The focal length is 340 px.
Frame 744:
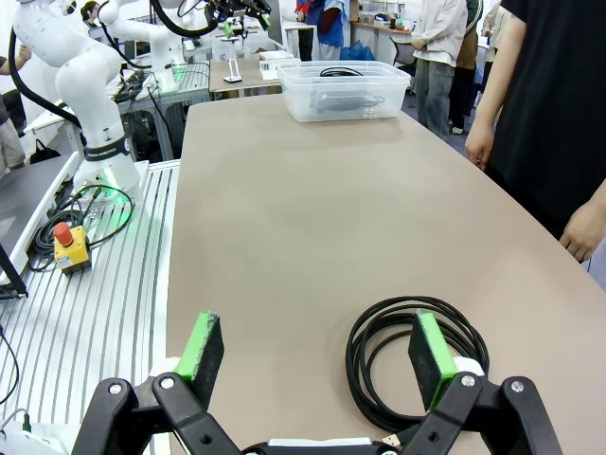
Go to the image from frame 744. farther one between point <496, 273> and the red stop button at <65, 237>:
red stop button at <65, 237>
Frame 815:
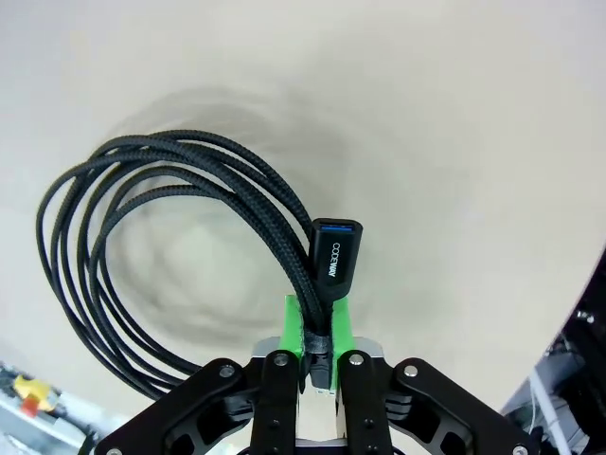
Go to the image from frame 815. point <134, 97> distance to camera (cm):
14.2
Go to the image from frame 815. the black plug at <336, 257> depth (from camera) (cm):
12.6
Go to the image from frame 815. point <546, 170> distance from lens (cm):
14.3
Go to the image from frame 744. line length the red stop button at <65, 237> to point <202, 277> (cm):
39.6
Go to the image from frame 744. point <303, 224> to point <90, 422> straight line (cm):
44.1
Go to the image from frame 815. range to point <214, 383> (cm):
9.4
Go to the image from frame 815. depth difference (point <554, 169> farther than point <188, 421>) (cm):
5.9
